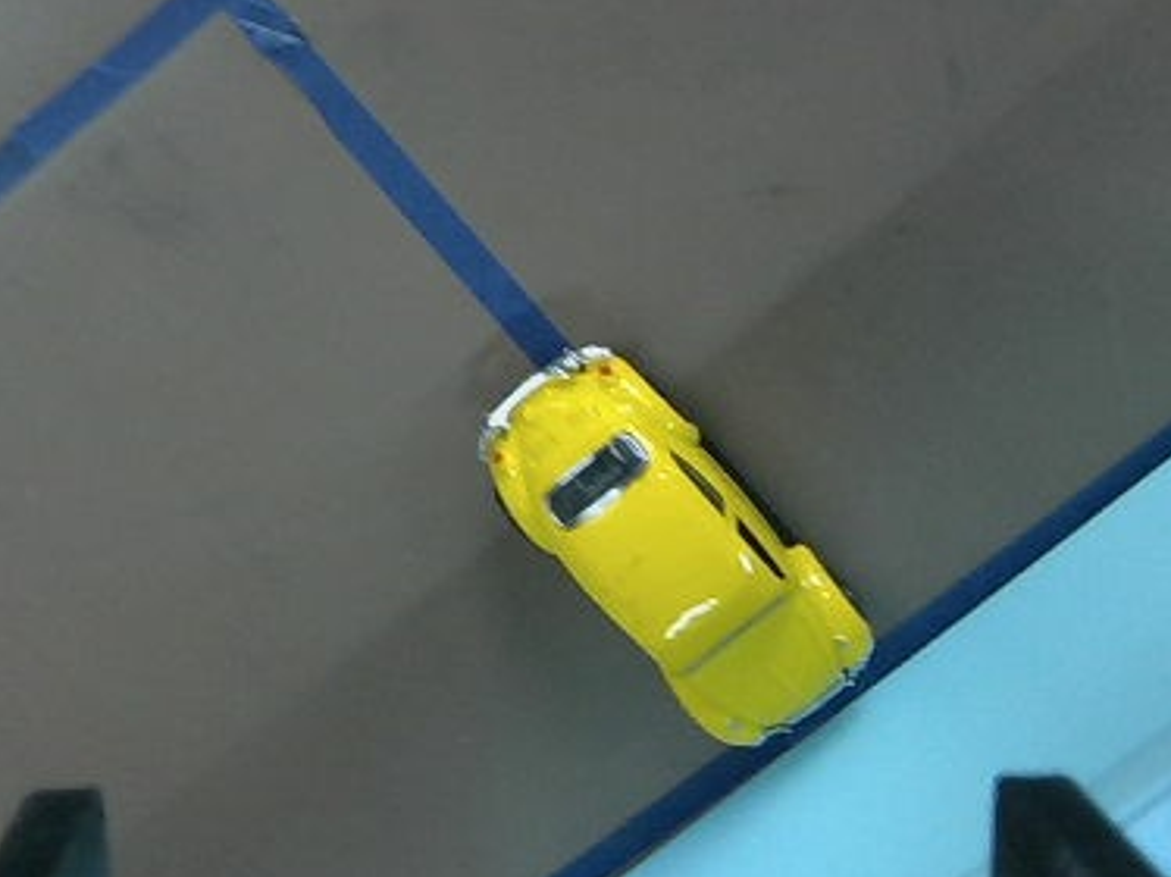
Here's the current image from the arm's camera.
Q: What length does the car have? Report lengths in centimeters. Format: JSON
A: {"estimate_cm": 10.7}
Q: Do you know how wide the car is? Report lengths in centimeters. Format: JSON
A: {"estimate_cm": 4.6}
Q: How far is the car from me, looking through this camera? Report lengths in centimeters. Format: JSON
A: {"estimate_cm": 33.3}
